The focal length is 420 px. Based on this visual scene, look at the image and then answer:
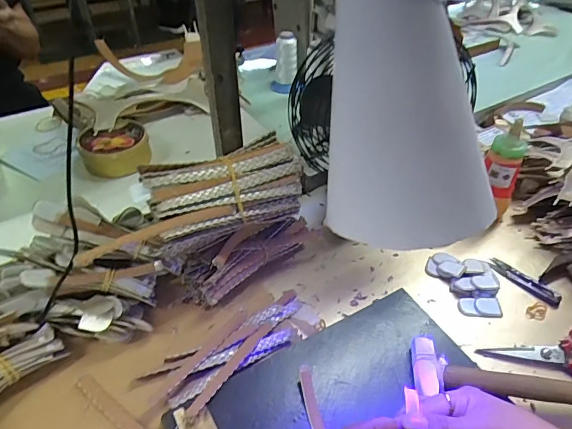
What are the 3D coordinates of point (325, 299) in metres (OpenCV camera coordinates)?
(0.051, 0.108, 0.533)

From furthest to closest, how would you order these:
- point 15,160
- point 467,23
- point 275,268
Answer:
point 467,23 → point 15,160 → point 275,268

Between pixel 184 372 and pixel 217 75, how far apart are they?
1.057 ft

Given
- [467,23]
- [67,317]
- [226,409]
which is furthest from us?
[467,23]

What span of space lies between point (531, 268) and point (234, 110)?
446 millimetres

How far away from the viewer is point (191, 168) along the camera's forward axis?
1.592ft

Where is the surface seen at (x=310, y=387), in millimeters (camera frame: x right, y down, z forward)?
(24, 172, 412)

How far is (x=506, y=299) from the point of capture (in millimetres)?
526

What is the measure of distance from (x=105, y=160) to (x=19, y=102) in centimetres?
77.1

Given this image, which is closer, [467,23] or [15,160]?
[15,160]

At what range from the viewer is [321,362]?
0.445 meters

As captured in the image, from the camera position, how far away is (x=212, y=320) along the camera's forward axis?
0.502 m

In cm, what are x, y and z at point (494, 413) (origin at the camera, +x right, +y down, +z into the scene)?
(15.7, 15.0, 30.7)

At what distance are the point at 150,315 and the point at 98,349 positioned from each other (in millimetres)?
64

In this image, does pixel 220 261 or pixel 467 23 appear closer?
pixel 220 261

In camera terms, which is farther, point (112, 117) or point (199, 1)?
point (112, 117)

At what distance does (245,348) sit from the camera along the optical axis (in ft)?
1.529

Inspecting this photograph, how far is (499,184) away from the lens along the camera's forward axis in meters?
0.598

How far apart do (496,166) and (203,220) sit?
413mm

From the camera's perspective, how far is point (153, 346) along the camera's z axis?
47.7 cm

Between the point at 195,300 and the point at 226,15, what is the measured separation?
0.318 metres

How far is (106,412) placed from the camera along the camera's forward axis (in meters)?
0.423

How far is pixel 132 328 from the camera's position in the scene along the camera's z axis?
0.470 meters
